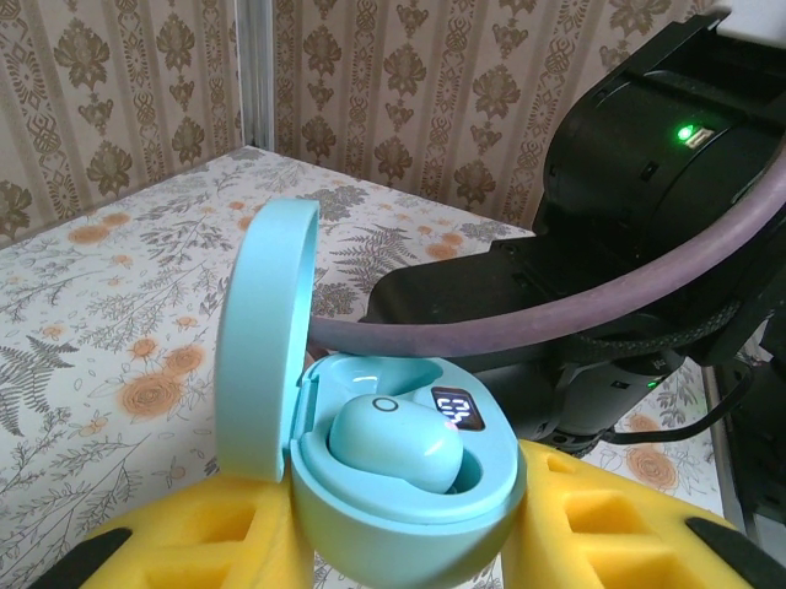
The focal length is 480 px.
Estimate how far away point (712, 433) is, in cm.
41.9
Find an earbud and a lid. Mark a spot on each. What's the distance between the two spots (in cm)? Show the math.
Earbud: at (391, 436), depth ~ 7.2 cm
Lid: at (263, 330), depth ~ 6.8 cm
Gap across the image ~ 2.4 cm
Depth gap = 7.2 - 6.8 = 0.4 cm
Total distance = sqrt(gap across the image**2 + depth gap**2) = sqrt(2.4**2 + 0.4**2) = 2.4 cm
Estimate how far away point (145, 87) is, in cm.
63.3
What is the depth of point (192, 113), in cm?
72.2
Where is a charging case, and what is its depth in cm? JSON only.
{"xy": [388, 533], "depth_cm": 6.3}
